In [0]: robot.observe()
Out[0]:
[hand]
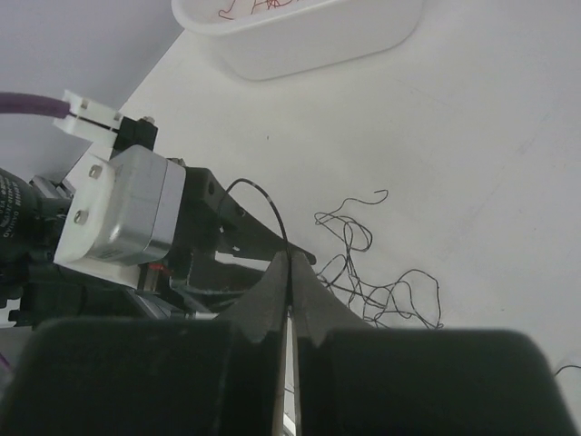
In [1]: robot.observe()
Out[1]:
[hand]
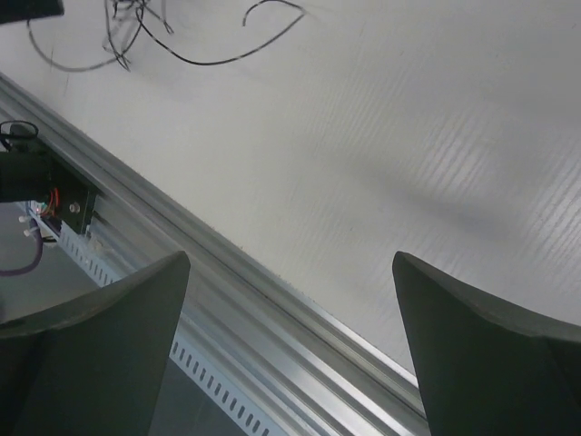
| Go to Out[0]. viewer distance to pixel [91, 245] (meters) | 0.17 |
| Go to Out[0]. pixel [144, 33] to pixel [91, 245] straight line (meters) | 0.65 |
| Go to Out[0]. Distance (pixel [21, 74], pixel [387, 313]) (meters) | 0.66 |
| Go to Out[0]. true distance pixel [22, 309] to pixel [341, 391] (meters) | 0.47 |
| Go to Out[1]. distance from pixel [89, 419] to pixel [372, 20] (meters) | 0.27 |
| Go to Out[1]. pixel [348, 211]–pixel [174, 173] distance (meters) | 0.19 |
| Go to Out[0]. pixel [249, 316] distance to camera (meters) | 0.08 |
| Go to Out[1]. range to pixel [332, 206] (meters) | 0.28 |
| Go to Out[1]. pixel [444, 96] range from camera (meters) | 0.23 |
